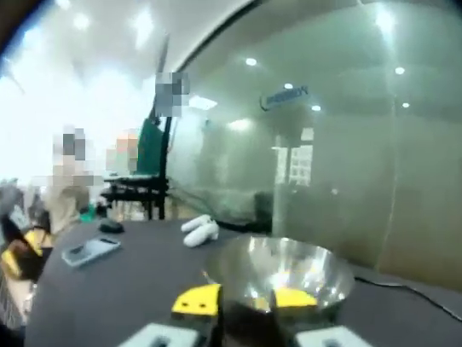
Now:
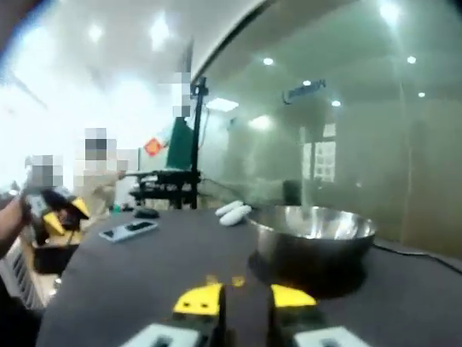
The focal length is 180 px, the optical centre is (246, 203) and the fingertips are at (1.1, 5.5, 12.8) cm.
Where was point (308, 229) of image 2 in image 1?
[275, 268]
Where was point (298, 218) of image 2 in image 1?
[264, 254]
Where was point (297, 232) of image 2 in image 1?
[262, 272]
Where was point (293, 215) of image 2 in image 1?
[260, 249]
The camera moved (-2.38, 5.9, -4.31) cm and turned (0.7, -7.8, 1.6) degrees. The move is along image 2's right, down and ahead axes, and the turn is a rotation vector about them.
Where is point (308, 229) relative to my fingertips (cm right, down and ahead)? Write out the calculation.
Match in image 1: (275, 268)
Lens distortion: small
Without the rotation = (275, 268) rotated by (-0.7, 7.8, -1.6) degrees = (303, 271)
Disparity in y = 271 - 229 = 42 px
Pixels from centre = 271 - 203 = 68 px
Depth = (focal length × move down - pixels from centre × move ahead) / disparity = (180 × 5.9 - 68 × (-4.31)) / 42 = (1062 - (-293.08)) / 42 = 1355.08 / 42 = 32.3 cm
Right of the camera ≈ 11.8 cm
Down from the camera ≈ 4.9 cm
Offset = (right, down, depth) - fingertips = (11.8, 4.9, 32.3) - (1.1, 5.5, 12.8) = (10.7, -0.6, 19.5) cm
Between the fingers? no
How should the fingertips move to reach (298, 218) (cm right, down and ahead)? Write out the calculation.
Match in image 1: (264, 254)
Lens distortion: small
Without the rotation = (264, 254) rotated by (-0.7, 7.8, -1.6) degrees = (291, 257)
Disparity in y = 257 - 218 = 39 px
Pixels from centre = 257 - 203 = 54 px
Depth = (focal length × move down - pixels from centre × move ahead) / disparity = (180 × 5.9 - 54 × (-4.31)) / 39 = (1062 - (-232.74)) / 39 = 1294.74 / 39 = 33.2 cm
Right of the camera ≈ 9.9 cm
Down from the camera ≈ 2.9 cm
Offset = (right, down, depth) - fingertips = (9.9, 2.9, 33.2) - (1.1, 5.5, 12.8) = (8.8, -2.6, 20.4) cm
Between the fingers? no
